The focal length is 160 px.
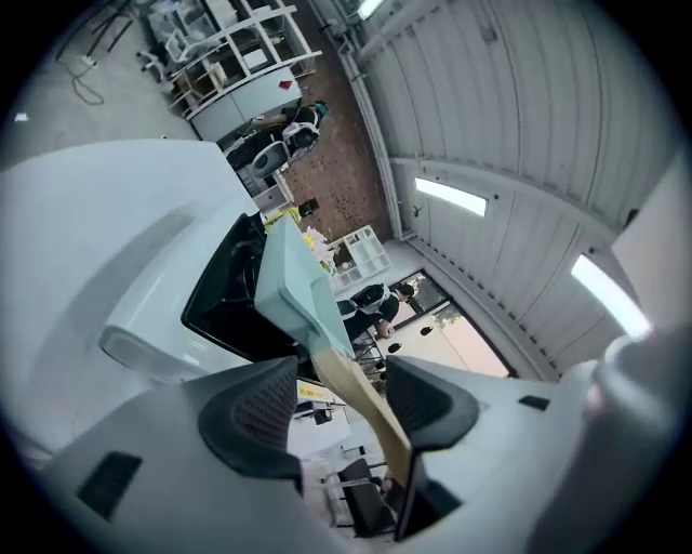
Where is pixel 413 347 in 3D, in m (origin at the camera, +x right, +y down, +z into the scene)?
(1.200, 1.233, 2.594)

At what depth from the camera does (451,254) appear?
2.973 metres

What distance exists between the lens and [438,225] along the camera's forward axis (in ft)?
9.670

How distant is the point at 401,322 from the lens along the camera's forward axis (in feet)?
9.630

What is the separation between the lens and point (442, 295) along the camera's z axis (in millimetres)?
2990

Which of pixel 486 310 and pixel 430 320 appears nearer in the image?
pixel 486 310

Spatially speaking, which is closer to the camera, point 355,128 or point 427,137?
point 427,137

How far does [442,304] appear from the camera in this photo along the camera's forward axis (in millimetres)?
2876

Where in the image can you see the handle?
(362, 391)

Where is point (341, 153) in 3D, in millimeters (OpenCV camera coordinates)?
(-69, -2424, 2735)

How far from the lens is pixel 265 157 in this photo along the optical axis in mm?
1427

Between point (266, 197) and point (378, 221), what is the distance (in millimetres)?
2616

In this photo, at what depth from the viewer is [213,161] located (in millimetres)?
345

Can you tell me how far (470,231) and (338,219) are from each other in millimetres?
2617

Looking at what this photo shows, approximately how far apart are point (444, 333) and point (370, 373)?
1495 millimetres

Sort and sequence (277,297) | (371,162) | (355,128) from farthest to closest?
(371,162) > (355,128) > (277,297)

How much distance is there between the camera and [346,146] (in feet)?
8.807

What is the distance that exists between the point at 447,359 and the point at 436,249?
2.327 m
